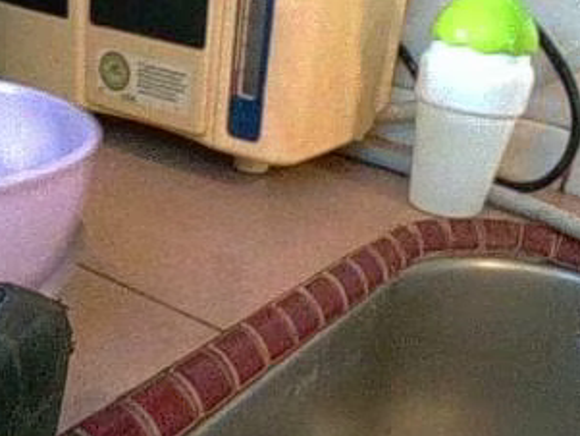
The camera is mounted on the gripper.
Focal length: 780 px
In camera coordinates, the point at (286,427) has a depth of 11in.
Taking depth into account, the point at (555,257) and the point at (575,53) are 5in apart.
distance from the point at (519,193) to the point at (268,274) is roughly 7in
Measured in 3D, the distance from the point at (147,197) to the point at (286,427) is 5in.
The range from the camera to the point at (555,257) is 15in.
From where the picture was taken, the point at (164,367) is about 9in away.
